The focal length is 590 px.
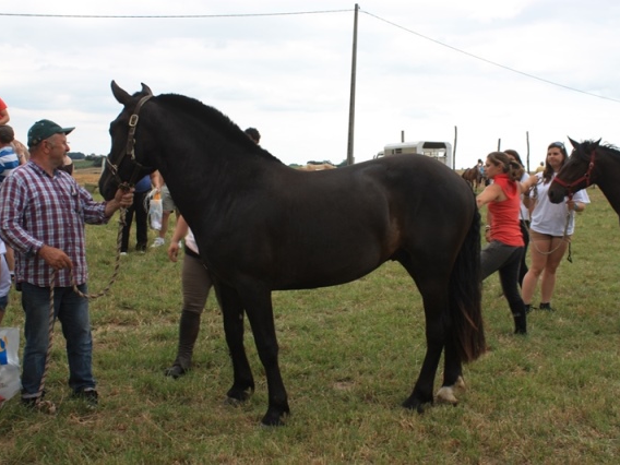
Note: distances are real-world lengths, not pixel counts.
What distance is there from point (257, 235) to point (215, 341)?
231cm

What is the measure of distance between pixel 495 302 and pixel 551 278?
837mm

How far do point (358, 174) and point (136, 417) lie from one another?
7.57ft

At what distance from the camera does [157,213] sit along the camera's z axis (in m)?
11.6

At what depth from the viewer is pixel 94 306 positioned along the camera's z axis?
274 inches

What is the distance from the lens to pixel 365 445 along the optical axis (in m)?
3.64

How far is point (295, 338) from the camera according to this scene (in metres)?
6.02

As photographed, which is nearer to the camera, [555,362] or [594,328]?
[555,362]

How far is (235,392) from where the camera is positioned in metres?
4.53

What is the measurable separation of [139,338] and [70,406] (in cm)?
178

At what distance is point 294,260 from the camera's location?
4043mm

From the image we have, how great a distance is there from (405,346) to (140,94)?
133 inches

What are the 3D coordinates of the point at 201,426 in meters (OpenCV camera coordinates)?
(-0.73, 1.30, 4.00)

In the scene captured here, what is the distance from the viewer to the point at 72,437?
3767mm

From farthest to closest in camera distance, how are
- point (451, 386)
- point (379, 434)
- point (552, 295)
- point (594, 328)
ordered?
1. point (552, 295)
2. point (594, 328)
3. point (451, 386)
4. point (379, 434)

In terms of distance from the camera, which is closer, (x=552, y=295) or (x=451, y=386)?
(x=451, y=386)

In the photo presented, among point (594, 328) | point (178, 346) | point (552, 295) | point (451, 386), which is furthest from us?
point (552, 295)

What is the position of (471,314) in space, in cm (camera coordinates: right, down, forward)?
(124, 63, 453)

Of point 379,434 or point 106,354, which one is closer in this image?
point 379,434

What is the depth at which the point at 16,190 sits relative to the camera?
12.6 feet

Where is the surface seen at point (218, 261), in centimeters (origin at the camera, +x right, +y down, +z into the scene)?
(-61, 19, 396)

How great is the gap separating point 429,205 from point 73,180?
252cm

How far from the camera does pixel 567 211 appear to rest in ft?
23.1
